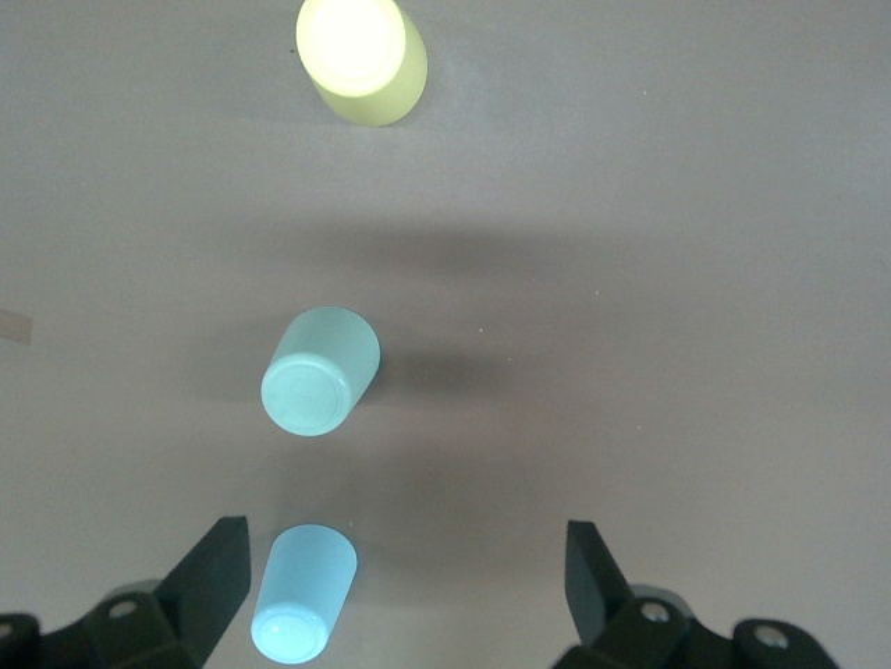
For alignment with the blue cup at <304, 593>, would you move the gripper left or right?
left
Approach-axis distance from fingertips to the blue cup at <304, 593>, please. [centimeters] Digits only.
21.8
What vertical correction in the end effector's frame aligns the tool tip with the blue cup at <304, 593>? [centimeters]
15.7 down
